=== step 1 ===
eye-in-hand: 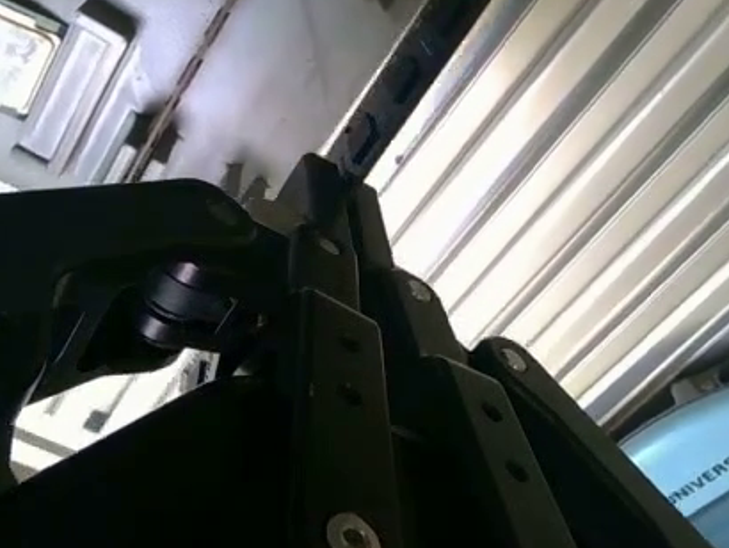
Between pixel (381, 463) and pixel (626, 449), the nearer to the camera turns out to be pixel (381, 463).
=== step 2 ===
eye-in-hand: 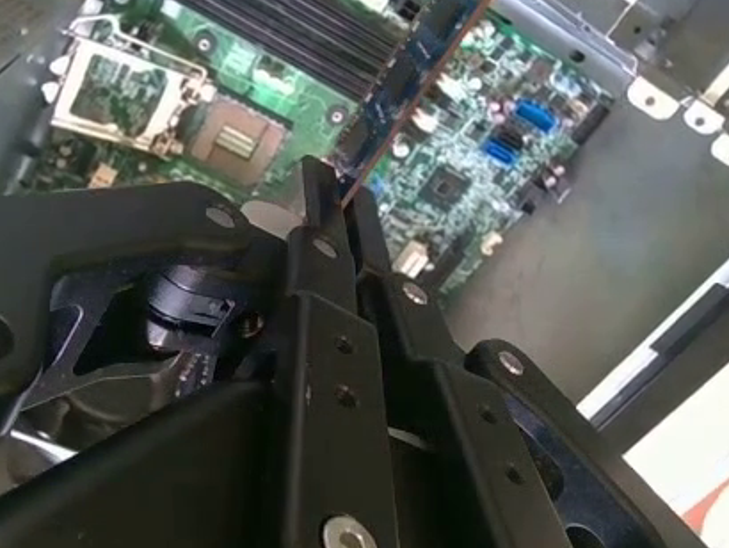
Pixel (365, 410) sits 0.083 m from the camera.
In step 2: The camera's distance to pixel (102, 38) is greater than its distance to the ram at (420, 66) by 0.165 m.
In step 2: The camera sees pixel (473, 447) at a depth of 0.085 m.
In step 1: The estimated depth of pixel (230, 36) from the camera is 0.216 m.
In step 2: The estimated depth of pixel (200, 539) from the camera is 0.065 m.
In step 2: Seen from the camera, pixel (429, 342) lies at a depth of 0.111 m.
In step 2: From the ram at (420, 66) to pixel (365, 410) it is 0.082 m.
